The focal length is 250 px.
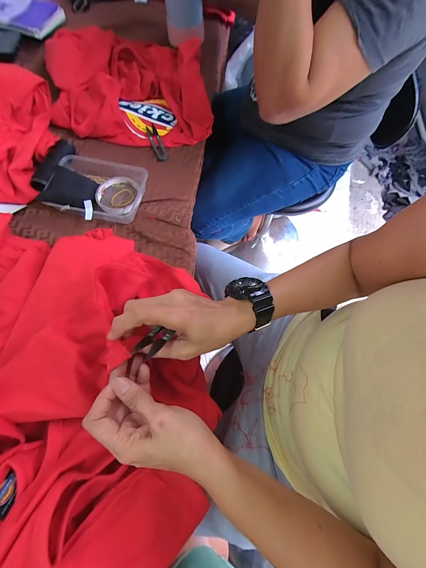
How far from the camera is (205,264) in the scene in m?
0.592

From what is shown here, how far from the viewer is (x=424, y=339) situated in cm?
20.0

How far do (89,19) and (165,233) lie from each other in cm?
71.2

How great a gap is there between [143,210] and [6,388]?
0.352 metres

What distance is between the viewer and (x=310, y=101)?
410mm

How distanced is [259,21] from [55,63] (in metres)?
0.479

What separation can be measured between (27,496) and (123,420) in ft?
0.418

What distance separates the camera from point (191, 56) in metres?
0.589

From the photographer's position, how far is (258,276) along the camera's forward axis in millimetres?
576

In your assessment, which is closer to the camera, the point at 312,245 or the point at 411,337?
the point at 411,337

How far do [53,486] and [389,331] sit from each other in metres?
0.361

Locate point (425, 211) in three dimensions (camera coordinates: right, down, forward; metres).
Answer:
(0.198, -0.067, 0.237)

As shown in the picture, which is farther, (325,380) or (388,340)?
(325,380)

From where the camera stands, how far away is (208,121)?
55.0cm

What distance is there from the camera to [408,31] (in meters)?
0.360

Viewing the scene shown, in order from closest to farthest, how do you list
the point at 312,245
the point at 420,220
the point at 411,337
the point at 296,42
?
1. the point at 411,337
2. the point at 420,220
3. the point at 296,42
4. the point at 312,245

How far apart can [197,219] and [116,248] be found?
0.324 meters

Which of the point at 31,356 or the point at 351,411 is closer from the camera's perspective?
the point at 351,411

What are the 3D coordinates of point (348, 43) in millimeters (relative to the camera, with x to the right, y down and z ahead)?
(193, -342, 361)

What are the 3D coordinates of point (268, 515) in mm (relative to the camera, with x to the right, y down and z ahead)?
(51, 213, 234)

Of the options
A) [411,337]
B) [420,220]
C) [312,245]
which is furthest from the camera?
[312,245]

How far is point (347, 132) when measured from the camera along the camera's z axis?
1.877 ft

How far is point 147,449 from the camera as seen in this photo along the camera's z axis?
0.737 feet
